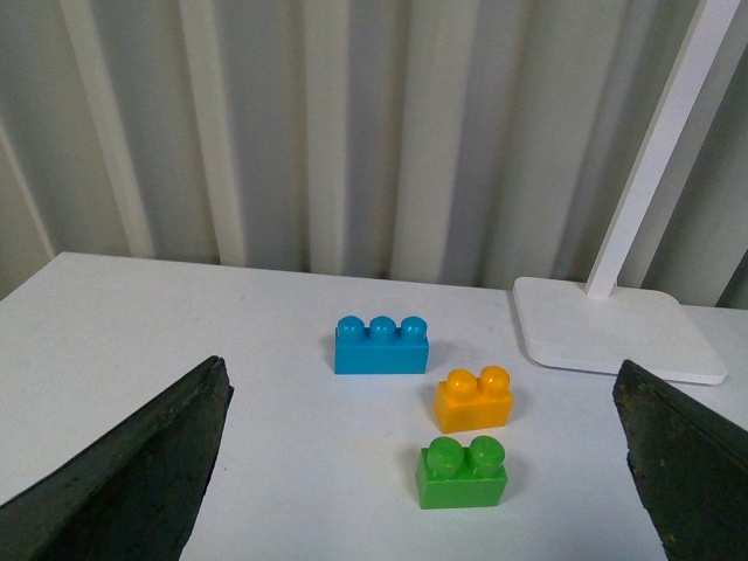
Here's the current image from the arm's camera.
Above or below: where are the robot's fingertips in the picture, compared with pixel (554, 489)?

above

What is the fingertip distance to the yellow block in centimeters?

33.9

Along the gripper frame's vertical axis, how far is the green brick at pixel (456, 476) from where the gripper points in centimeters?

down by 23.7

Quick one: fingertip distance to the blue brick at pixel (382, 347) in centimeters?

37.9

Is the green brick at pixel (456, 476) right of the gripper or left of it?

right

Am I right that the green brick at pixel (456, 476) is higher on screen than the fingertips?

no

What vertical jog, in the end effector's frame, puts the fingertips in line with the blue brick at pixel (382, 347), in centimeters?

down by 22.6

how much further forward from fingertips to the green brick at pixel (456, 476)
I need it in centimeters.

15.8

